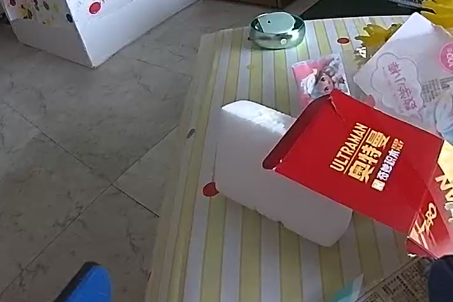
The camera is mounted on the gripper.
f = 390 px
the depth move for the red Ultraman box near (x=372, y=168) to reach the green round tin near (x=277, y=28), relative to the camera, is farther
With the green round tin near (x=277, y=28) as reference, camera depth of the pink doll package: closer.
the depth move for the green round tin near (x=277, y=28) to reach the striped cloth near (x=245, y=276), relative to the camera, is closer
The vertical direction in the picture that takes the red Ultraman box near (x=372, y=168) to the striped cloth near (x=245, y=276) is down.
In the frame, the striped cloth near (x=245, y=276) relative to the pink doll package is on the left.
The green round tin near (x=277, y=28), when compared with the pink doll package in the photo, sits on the left.
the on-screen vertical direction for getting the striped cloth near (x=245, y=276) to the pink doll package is up
